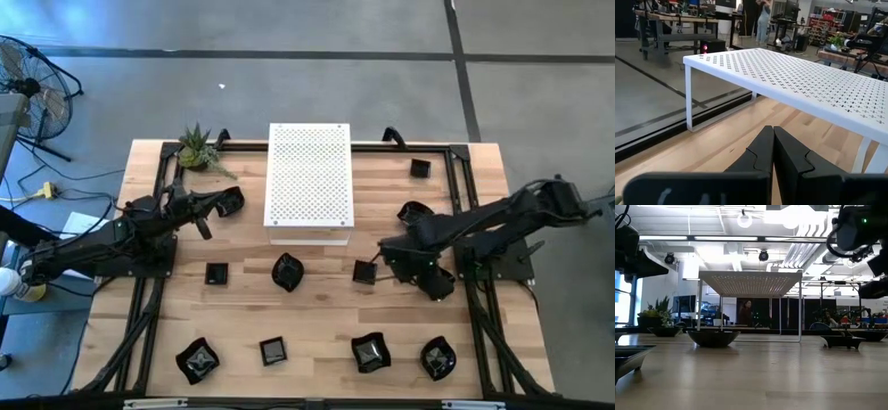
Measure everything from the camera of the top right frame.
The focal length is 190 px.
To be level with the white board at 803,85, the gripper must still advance 15.2 centimeters.
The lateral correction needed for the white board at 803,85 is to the right.
